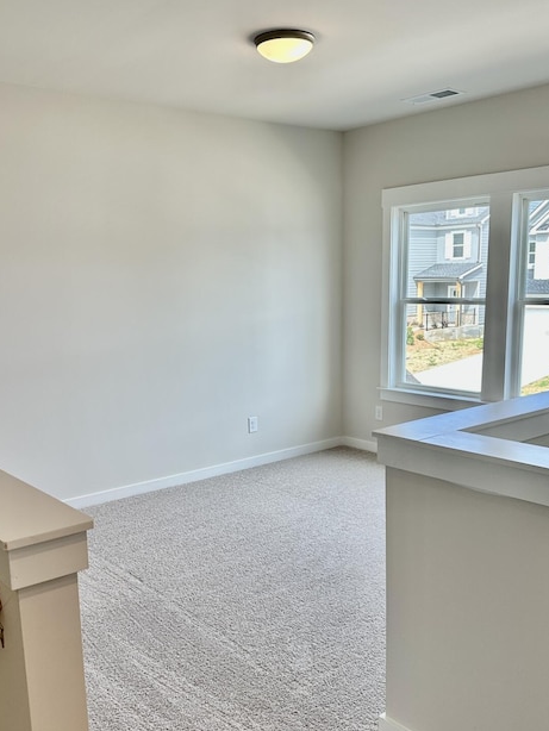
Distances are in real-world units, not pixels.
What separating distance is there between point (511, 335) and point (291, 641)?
285 cm

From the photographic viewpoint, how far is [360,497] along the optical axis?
185 inches

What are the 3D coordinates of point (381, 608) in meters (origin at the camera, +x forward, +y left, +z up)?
(3.13, -0.49, -1.11)

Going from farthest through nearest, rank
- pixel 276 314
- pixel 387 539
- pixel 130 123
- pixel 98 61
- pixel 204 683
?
pixel 276 314
pixel 130 123
pixel 98 61
pixel 204 683
pixel 387 539

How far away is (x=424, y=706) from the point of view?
6.84 ft

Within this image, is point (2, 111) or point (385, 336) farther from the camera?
point (385, 336)

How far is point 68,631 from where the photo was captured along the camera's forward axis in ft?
4.17

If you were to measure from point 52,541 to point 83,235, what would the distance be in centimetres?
351

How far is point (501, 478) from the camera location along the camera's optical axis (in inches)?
71.9

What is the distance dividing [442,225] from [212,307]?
5.97ft

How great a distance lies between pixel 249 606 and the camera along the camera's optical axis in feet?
10.4

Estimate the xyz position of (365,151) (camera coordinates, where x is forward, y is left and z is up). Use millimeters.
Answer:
(5684, -720, 1695)

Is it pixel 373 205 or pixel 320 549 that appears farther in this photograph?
pixel 373 205

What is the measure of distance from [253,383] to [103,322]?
53.0 inches

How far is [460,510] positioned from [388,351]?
3765 mm

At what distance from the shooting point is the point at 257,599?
3235 millimetres

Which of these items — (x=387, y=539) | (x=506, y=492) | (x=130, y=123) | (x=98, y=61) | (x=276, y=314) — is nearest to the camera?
(x=506, y=492)

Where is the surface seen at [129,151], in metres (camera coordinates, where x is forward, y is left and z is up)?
(4.61, 0.94, 1.38)

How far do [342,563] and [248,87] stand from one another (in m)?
2.83

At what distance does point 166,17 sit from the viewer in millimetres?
3081

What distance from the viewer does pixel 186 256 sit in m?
4.96

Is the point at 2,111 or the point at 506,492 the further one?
the point at 2,111

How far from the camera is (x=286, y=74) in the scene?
4.03 metres
